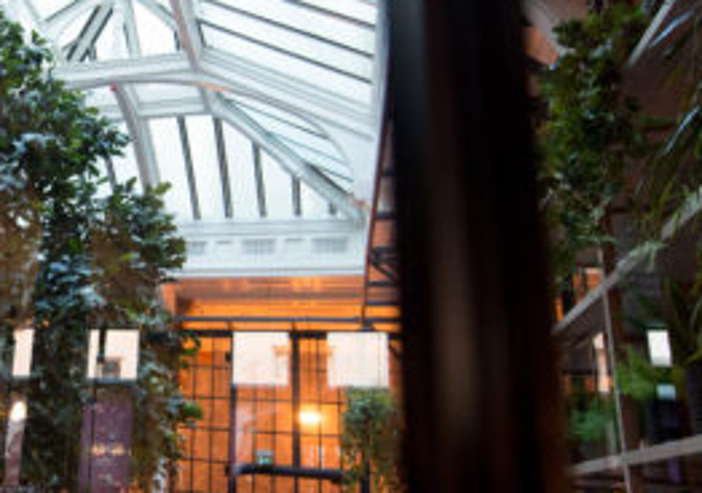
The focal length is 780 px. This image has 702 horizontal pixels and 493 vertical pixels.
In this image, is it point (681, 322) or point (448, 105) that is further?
point (681, 322)

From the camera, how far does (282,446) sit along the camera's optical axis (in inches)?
411

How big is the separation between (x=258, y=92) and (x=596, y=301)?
8853 millimetres

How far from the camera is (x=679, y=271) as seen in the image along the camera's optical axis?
79.8 inches

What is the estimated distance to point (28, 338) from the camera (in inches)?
90.6

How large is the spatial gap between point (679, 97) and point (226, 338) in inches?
324

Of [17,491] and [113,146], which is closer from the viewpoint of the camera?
[17,491]

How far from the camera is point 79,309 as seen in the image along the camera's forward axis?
2454 millimetres

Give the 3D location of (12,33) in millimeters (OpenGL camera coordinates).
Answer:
(-1277, 805, -2732)

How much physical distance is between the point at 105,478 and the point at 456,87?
2522mm

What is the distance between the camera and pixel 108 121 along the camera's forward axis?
3091 mm

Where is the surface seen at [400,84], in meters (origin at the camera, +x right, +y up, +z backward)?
(0.02, 0.08, -0.38)

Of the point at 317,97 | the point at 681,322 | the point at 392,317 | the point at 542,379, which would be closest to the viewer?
the point at 542,379

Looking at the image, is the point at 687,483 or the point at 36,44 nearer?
the point at 687,483

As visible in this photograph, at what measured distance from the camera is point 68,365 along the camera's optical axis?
93.7 inches

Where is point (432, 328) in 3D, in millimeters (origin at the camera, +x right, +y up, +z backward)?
(31, -33, -341)

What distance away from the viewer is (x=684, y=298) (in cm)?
201

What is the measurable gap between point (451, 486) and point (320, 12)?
748cm

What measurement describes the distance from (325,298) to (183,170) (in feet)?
13.7

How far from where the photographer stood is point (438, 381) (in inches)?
13.0

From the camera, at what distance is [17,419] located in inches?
88.5

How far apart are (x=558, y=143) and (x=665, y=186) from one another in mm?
242

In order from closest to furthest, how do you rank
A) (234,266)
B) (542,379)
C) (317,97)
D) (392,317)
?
(542,379) → (392,317) → (317,97) → (234,266)
